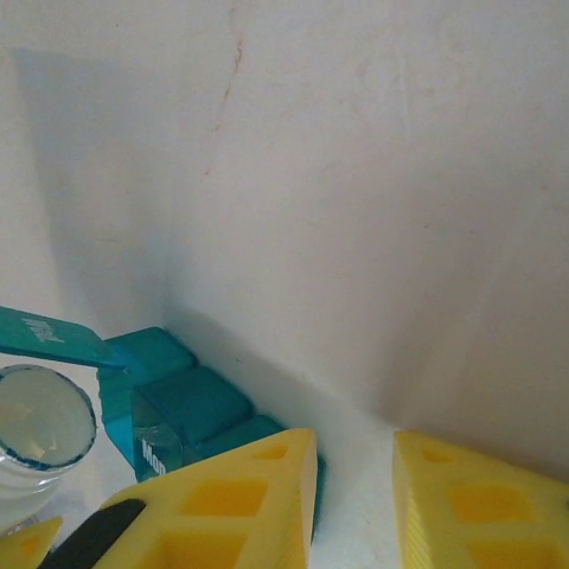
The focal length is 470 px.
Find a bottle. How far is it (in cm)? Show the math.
Location: (33, 426)
Edge pixels: (33, 365), (33, 513)
Size in the image = 513 - 365 = 148 px
Actual size ~ 4.4 cm
Distance = focal length * actual size / size in the image = 470 * 4.4 / 148 = 14.0 cm
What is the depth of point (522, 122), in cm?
6.5
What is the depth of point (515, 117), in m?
0.065
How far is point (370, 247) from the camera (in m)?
0.089
